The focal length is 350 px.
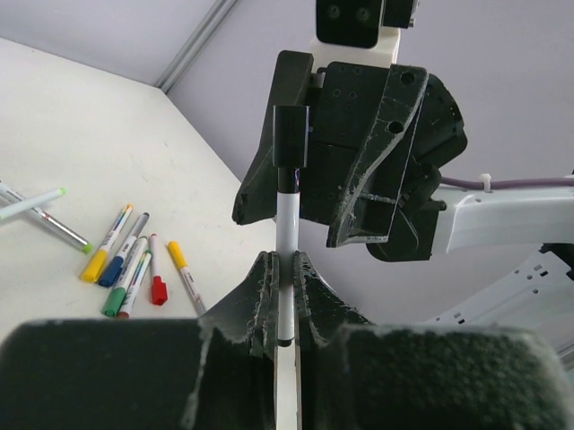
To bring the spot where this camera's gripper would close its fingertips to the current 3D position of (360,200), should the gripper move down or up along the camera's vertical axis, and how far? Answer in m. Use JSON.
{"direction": "up", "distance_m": 0.028}

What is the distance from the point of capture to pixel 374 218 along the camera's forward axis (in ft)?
0.664

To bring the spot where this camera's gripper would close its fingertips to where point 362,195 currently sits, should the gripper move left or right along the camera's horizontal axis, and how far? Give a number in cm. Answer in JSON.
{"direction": "right", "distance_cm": 4.1}

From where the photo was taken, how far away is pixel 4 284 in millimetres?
282

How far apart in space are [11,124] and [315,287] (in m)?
0.473

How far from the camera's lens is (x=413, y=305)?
29.79 inches

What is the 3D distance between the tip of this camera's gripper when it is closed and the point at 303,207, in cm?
7.9

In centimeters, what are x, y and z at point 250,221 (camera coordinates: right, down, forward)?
(-1.7, 0.1, 16.3)

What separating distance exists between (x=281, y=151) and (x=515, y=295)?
39.2cm

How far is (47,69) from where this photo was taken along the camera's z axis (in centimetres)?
54.7

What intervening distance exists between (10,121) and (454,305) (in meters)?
0.805

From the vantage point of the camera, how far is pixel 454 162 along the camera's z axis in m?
0.674

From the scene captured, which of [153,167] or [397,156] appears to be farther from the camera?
[153,167]

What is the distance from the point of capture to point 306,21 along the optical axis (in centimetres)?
74.8

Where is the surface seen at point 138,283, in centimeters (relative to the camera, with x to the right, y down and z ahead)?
(-15.7, 6.9, 36.9)

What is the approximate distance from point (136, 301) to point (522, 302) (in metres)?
0.423

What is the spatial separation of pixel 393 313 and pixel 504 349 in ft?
2.611

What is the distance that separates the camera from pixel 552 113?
615mm

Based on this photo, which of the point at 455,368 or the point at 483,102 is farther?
the point at 483,102

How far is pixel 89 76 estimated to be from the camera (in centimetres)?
62.7

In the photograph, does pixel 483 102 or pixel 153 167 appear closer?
pixel 153 167

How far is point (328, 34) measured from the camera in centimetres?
22.6

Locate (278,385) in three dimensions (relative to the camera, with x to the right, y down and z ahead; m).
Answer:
(-0.002, 0.037, 0.078)

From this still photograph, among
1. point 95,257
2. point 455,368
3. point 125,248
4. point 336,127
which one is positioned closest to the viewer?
point 455,368

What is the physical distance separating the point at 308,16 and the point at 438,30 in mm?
267

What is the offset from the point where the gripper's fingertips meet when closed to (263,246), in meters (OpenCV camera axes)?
(-0.045, 0.035, 0.508)

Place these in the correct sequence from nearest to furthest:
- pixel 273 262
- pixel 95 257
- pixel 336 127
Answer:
pixel 273 262 < pixel 336 127 < pixel 95 257
